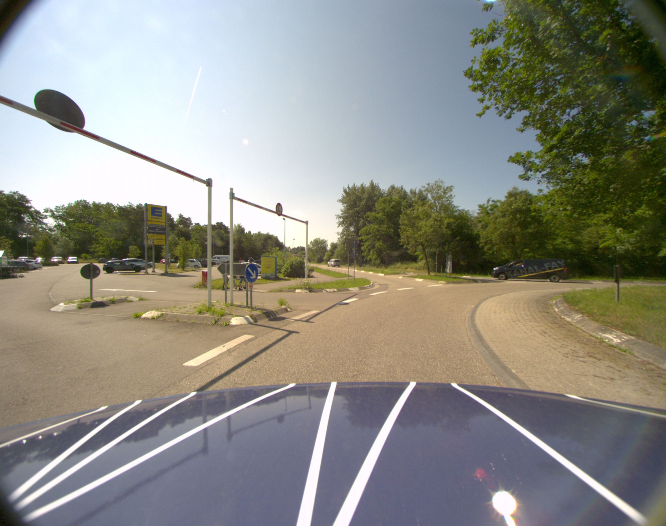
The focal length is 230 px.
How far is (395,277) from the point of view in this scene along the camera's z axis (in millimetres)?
24024

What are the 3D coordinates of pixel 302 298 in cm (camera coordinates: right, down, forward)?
(-150, 157, 1103)

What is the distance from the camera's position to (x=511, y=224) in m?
22.7

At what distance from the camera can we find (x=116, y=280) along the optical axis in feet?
68.3

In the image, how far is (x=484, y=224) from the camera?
1205 inches

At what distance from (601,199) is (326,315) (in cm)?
715

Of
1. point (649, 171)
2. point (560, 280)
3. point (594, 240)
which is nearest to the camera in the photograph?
point (649, 171)

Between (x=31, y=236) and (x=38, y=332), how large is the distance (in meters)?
99.3

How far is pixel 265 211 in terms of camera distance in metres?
9.51

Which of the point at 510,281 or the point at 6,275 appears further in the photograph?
the point at 6,275

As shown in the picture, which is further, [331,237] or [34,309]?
[331,237]

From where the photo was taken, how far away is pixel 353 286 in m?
14.0

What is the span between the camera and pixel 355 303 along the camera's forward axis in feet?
31.2

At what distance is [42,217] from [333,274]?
370 ft

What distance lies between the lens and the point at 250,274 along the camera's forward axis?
6914 mm

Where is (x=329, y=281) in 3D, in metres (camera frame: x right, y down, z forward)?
(-0.41, 1.43, 21.26)

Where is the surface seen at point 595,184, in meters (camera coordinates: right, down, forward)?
(4.37, -1.35, 3.91)

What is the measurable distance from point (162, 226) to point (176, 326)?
27228 mm

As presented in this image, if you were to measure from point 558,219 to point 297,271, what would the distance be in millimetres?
22501

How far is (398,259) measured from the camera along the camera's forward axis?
43.6 meters

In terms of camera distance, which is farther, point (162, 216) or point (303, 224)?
point (162, 216)

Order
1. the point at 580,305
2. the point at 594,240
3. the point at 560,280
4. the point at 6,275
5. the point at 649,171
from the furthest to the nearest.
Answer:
the point at 6,275 > the point at 594,240 > the point at 560,280 > the point at 580,305 > the point at 649,171

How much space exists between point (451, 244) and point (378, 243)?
15671mm
